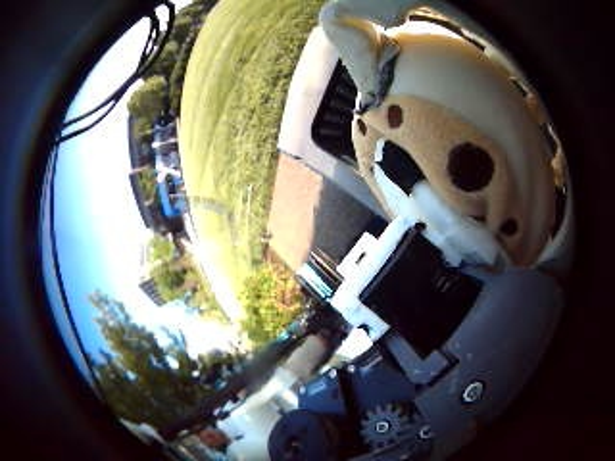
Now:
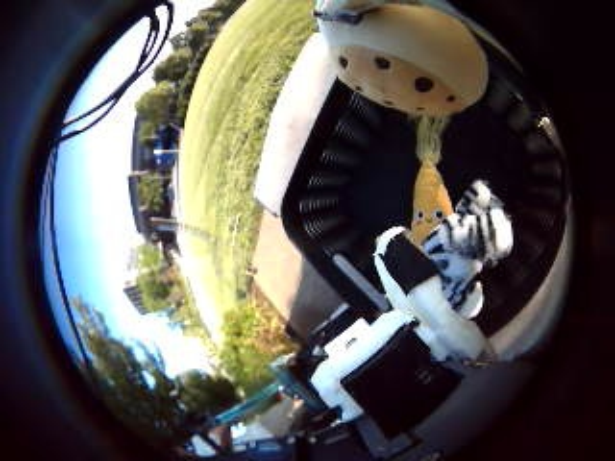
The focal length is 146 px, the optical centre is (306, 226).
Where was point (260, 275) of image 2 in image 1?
[275, 240]
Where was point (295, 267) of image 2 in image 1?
[307, 224]
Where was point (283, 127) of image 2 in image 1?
[299, 94]
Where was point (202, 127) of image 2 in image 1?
[203, 112]
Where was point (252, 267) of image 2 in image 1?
[267, 234]
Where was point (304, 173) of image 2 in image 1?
[322, 112]
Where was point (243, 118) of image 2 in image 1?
[247, 96]
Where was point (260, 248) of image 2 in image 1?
[274, 213]
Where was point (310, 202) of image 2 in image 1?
[325, 130]
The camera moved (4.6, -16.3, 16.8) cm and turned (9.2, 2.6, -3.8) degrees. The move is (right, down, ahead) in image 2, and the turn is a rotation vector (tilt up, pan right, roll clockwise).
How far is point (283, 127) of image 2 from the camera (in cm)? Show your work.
In image 1: (299, 94)
Lens distortion: too large to triangulate
Depth by eye ≈ 33.6 cm
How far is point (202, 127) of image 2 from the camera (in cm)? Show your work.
In image 1: (203, 112)
Lens distortion: too large to triangulate
Depth by eye ≈ 242.9 cm
